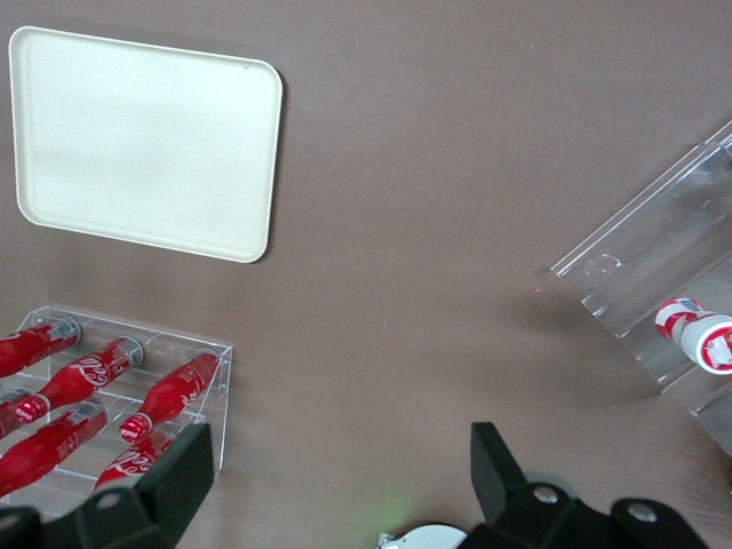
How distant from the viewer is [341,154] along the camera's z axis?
22.86 inches

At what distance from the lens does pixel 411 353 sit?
0.636 metres

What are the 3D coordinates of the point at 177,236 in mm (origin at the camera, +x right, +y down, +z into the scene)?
(-267, -48, 623)

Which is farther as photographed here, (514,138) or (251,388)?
(251,388)

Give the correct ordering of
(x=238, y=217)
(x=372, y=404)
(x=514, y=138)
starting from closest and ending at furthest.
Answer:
(x=514, y=138) < (x=238, y=217) < (x=372, y=404)

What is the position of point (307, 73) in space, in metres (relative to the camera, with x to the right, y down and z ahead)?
(-0.081, -0.244, 0.561)

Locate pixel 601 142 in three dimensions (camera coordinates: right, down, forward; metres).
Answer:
(0.275, -0.155, 0.550)

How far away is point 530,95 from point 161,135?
468 mm

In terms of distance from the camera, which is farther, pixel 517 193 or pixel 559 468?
pixel 559 468

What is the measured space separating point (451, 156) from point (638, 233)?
0.251 metres

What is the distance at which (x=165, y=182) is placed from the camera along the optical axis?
0.607 metres

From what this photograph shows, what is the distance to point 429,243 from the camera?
599 mm

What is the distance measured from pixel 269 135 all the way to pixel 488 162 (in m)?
0.280

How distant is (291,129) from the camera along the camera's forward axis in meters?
0.578

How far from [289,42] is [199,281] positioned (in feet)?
1.104

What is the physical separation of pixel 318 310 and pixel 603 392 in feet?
1.335

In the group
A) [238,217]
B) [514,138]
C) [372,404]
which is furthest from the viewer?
[372,404]

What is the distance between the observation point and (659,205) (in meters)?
0.553

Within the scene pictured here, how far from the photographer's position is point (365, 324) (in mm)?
632

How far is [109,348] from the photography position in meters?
0.631

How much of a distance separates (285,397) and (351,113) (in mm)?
409

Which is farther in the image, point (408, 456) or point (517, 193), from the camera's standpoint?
point (408, 456)

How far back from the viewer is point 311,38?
55.1 centimetres
